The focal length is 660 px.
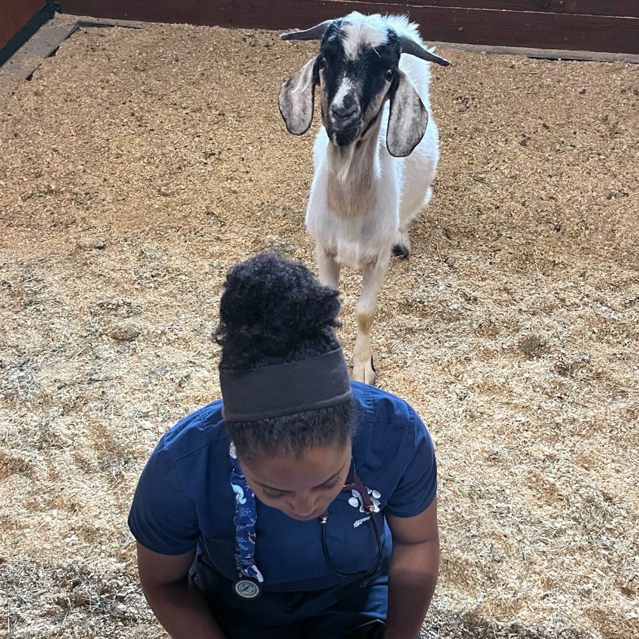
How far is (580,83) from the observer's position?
476cm

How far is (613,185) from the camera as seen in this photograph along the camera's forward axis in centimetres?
392

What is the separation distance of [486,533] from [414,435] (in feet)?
3.40

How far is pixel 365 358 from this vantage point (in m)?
2.80

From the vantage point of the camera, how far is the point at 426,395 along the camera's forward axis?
108 inches

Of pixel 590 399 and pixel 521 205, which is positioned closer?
pixel 590 399

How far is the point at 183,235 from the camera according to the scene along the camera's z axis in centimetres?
357

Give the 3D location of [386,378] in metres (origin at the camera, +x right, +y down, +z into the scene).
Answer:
(0.29, 0.26, 2.84)

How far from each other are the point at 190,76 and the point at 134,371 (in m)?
2.83

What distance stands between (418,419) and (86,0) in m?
5.32

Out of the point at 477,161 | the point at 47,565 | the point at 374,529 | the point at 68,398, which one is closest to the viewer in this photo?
the point at 374,529

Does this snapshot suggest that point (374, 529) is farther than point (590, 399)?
No

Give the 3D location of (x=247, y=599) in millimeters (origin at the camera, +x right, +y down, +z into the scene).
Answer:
(-160, 622, 1472)

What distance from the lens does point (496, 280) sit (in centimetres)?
333

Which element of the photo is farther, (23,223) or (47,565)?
(23,223)

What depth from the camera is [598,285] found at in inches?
129

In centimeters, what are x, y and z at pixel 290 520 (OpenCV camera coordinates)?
(-6, 41, 136)

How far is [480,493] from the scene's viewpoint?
7.72 ft

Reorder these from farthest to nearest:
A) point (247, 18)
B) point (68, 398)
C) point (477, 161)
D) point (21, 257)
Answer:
point (247, 18)
point (477, 161)
point (21, 257)
point (68, 398)

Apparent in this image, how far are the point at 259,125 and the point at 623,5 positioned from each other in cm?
296

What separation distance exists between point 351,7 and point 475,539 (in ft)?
14.5

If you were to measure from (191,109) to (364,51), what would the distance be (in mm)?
2536

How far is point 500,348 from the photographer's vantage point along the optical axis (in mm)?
2943
